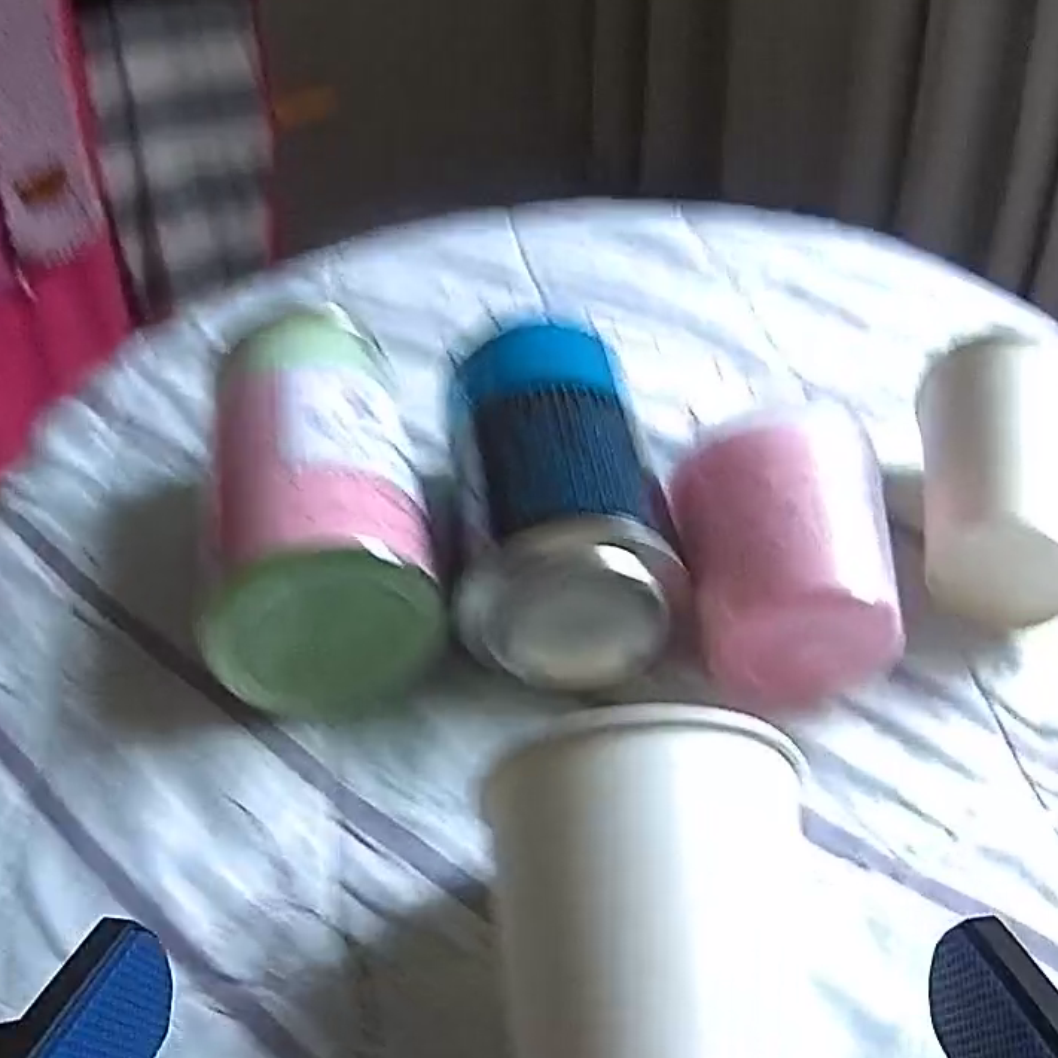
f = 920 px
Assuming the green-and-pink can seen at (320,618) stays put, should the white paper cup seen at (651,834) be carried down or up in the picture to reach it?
up
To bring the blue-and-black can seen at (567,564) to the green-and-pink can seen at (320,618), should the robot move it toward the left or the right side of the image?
left
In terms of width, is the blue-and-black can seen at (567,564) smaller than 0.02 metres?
nope
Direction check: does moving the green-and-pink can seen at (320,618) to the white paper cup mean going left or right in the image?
right
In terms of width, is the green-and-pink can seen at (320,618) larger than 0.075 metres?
nope
